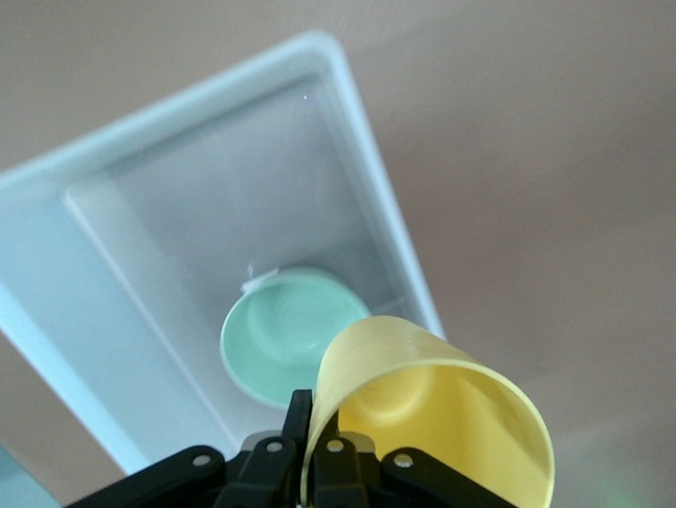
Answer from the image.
Let me know the depth of point (116, 101).

Close to 29.5 cm.

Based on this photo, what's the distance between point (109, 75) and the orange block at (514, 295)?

The camera can't see the orange block from here.

Using depth, how far is point (86, 310) from point (307, 300)?

They're about 17.0 cm apart.

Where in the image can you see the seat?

I can't tell, because I don't see any seat.

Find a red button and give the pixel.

I can't answer that: there isn't a red button in the photo.

I want to know how far the bowl is from the camera.

Approximately 36.8 cm.

